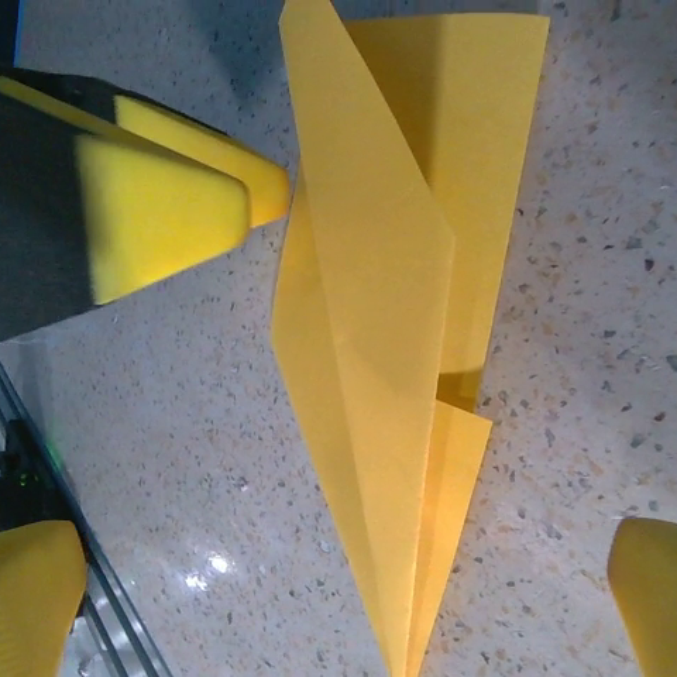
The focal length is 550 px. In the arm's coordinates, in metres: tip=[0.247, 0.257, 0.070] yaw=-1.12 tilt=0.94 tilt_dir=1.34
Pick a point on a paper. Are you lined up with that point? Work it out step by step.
Paper: at (413, 106)
Spot straight below the gripper: (527, 495)
Gap right in the picture ≈ -0.024 m
Gap up in the picture ≈ 0.106 m
Picture right, in the arm's axes = (cos(yaw), sin(yaw)) = (cos(-1.12), sin(-1.12)) = (0.436, -0.900)
Picture up, in the arm's axes = (-sin(yaw), cos(yaw)) = (0.900, 0.436)
Move = gap right × picture right + gap up × picture up = -0.024 × (0.436, -0.900) + 0.106 × (0.900, 0.436) = (0.085, 0.068) m
Goal = tip + move = (0.247, 0.257) + (0.085, 0.068) = (0.332, 0.325) m
Length of the move = √(0.085² + 0.068²) = 0.109 m
Lined up (within 0.02 m)? 0.109 ≥ 0.02, so no
